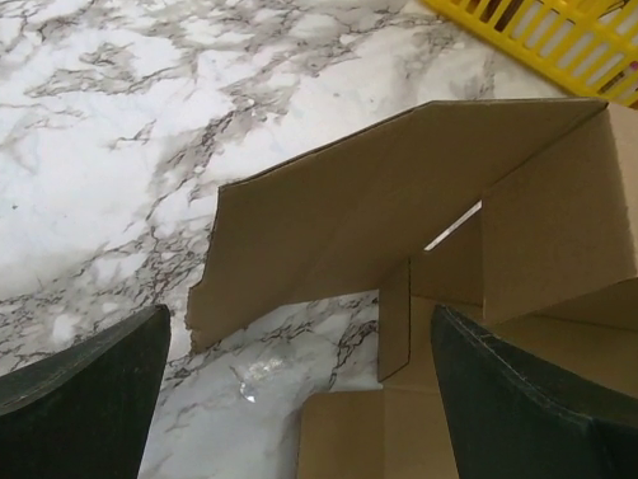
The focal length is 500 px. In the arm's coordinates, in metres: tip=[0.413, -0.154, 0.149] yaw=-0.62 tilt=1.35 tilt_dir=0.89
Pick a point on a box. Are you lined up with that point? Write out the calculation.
Box: at (589, 252)
Where the gripper would land if lowered vertically: (244, 398)
Error right in the image ~ 0.080 m
Error up in the image ~ 0.015 m
Image right, in the arm's axes = (cos(yaw), sin(yaw)) = (cos(-0.62), sin(-0.62)) = (0.814, -0.581)
Image up, in the arm's axes = (-sin(yaw), cos(yaw)) = (0.581, 0.814)
Move = error right * image right + error up * image up = 0.080 * (0.814, -0.581) + 0.015 * (0.581, 0.814) = (0.074, -0.034) m
Goal = tip + move = (0.413, -0.154) + (0.074, -0.034) = (0.487, -0.188) m
Length of the move = sqrt(0.074**2 + (-0.034)**2) = 0.081 m
Lined up (within 0.02 m)? 0.081 >= 0.02, so no
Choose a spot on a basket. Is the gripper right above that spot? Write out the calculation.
Basket: at (617, 20)
Where the gripper would land if lowered vertically: (244, 398)
Error right in the image ~ 0.244 m
Error up in the image ~ 0.266 m
Image right, in the arm's axes = (cos(yaw), sin(yaw)) = (cos(-0.62), sin(-0.62)) = (0.814, -0.581)
Image up, in the arm's axes = (-sin(yaw), cos(yaw)) = (0.581, 0.814)
Move = error right * image right + error up * image up = 0.244 * (0.814, -0.581) + 0.266 * (0.581, 0.814) = (0.353, 0.075) m
Goal = tip + move = (0.413, -0.154) + (0.353, 0.075) = (0.766, -0.079) m
Length of the move = sqrt(0.353**2 + 0.075**2) = 0.361 m
Lined up (within 0.02 m)? 0.361 >= 0.02, so no
